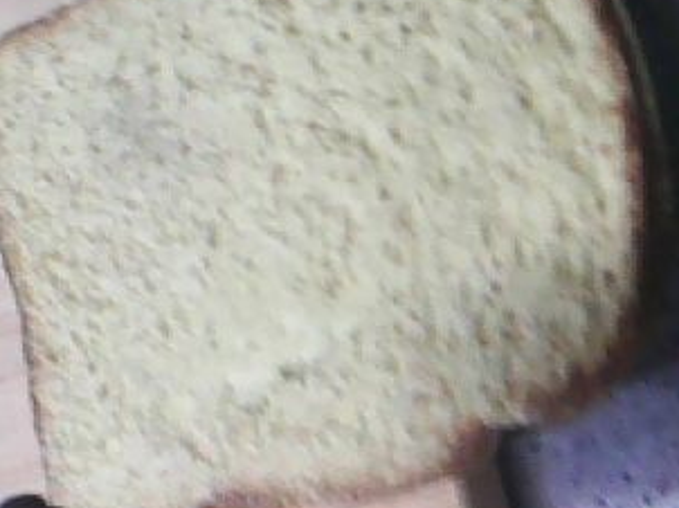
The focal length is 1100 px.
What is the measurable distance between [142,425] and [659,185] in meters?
0.11

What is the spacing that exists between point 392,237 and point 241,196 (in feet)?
0.11

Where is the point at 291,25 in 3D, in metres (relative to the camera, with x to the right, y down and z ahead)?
(-0.009, -0.042, 0.204)

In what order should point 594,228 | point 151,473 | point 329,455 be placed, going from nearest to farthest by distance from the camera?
point 594,228 < point 329,455 < point 151,473

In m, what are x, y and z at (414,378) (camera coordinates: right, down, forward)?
(0.013, 0.021, 0.189)

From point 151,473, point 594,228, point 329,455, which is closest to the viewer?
point 594,228

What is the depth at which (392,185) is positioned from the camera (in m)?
0.19

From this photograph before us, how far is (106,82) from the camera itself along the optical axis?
0.755 feet

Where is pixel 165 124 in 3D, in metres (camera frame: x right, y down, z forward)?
(-0.035, -0.026, 0.222)

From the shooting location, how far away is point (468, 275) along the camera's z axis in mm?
184

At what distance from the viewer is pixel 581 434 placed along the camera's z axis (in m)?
0.21

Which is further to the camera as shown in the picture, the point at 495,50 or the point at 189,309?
the point at 189,309

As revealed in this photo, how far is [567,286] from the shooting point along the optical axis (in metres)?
0.17

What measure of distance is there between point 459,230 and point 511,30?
0.03 m

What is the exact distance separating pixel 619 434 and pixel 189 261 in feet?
0.29

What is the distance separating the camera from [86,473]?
23.2 cm

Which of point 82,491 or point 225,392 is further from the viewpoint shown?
point 82,491

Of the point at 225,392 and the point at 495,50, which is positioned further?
the point at 225,392

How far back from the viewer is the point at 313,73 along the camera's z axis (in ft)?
0.66

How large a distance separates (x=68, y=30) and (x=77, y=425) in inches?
3.29

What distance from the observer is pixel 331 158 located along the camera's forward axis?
0.651 feet

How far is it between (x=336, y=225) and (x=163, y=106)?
0.05m

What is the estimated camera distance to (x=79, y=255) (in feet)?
0.77
